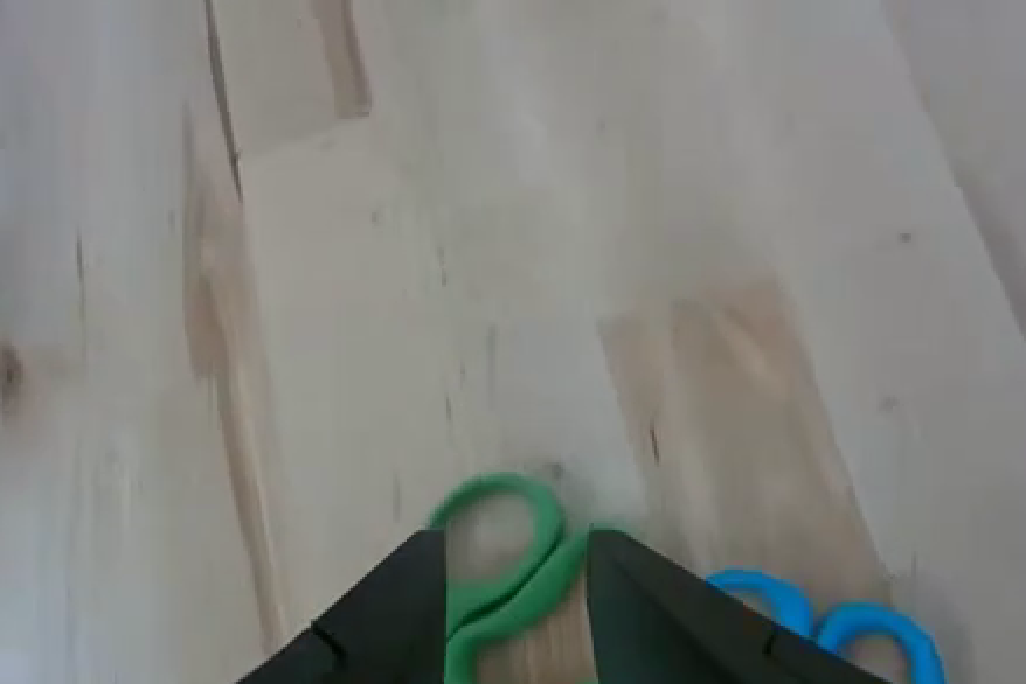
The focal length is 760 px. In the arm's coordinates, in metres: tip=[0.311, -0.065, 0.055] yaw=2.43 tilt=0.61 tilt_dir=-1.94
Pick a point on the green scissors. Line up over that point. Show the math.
Green scissors: pixel (494, 608)
Where the gripper would land: (564, 573)
Error right in the picture ≈ -0.016 m
Error up in the picture ≈ -0.007 m
Picture right, in the arm's axes = (cos(yaw), sin(yaw)) = (cos(2.43), sin(2.43)) = (-0.757, 0.653)
Picture up, in the arm's axes = (-sin(yaw), cos(yaw)) = (-0.653, -0.757)
Move = error right × picture right + error up × picture up = -0.016 × (-0.757, 0.653) + (-0.007) × (-0.653, -0.757) = (0.017, -0.005) m
Goal = tip + move = (0.311, -0.065) + (0.017, -0.005) = (0.328, -0.070) m
Length of the move = √(0.017² + (-0.005)²) = 0.018 m
Lined up before moving (within 0.02 m)? 0.018 < 0.02, so yes
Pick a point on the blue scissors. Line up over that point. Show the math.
Blue scissors: pixel (856, 619)
Where the gripper would land: (564, 573)
Error right in the picture ≈ 0.060 m
Error up in the picture ≈ -0.010 m
Picture right, in the arm's axes = (cos(yaw), sin(yaw)) = (cos(2.43), sin(2.43)) = (-0.757, 0.653)
Picture up, in the arm's axes = (-sin(yaw), cos(yaw)) = (-0.653, -0.757)
Move = error right × picture right + error up × picture up = 0.060 × (-0.757, 0.653) + (-0.010) × (-0.653, -0.757) = (-0.039, 0.047) m
Goal = tip + move = (0.311, -0.065) + (-0.039, 0.047) = (0.272, -0.018) m
Length of the move = √((-0.039)² + 0.047²) = 0.061 m
Lined up before moving (within 0.02 m)? 0.061 ≥ 0.02, so no
